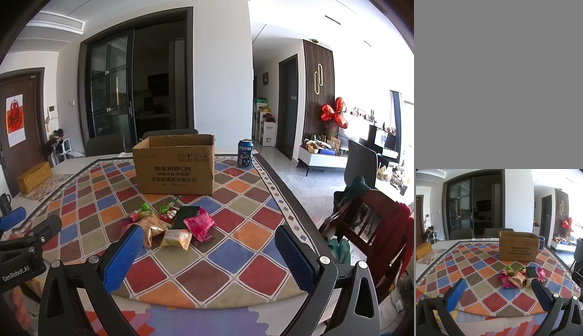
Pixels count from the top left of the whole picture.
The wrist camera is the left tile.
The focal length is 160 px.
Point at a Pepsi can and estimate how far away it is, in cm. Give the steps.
Pixel: (245, 156)
Edge pixels: (244, 167), (245, 138)
Span in pixels = √((245 − 244)² + (167 − 138)²) = 29 px
Physical span ≈ 11.6 cm
Distance from the camera = focal length × physical span / span in pixels = 160 × 11.6 / 29 = 64.0 cm
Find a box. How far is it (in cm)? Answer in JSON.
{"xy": [175, 167], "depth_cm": 42.3}
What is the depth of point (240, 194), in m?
0.468
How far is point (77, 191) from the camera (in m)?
0.474
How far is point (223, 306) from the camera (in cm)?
17.7
